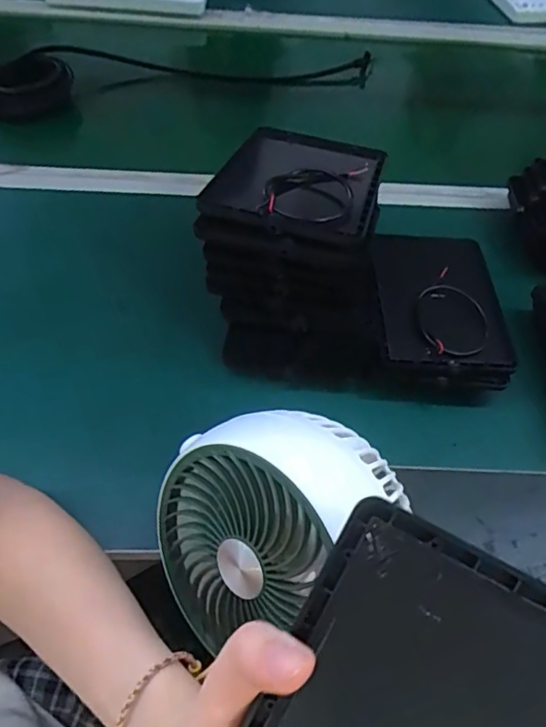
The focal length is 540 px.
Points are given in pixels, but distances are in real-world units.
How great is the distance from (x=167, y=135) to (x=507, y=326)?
0.694m

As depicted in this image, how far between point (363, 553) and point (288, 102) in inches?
32.62

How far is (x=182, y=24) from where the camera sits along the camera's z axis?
2.983ft

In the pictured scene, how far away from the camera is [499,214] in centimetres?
64.1

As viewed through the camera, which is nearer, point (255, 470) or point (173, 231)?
point (255, 470)

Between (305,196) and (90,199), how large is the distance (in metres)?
0.321

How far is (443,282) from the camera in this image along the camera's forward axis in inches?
20.01

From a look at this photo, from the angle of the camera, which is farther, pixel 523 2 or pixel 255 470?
pixel 523 2

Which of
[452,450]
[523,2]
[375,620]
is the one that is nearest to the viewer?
[375,620]

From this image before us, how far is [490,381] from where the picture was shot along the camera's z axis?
0.454 meters

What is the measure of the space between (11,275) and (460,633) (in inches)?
24.83

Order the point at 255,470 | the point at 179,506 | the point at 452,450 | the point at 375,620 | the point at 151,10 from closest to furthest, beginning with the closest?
the point at 375,620 < the point at 255,470 < the point at 179,506 < the point at 452,450 < the point at 151,10

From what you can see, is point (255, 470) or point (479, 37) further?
point (479, 37)

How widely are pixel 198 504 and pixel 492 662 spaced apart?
169 mm

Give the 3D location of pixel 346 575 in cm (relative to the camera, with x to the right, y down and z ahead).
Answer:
(2.5, 7.2, 18.3)

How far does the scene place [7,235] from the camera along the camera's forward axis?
0.642 m

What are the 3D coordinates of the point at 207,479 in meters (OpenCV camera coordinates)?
(-0.036, 0.063, 0.295)

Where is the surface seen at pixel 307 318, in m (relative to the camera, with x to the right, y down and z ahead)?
(0.027, -0.034, 0.414)

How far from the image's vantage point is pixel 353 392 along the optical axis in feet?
1.529

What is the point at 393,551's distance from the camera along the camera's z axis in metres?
0.181

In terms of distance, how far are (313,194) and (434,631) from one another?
1.087 ft

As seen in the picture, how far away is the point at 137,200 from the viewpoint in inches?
24.82

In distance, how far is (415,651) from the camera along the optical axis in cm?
18.5
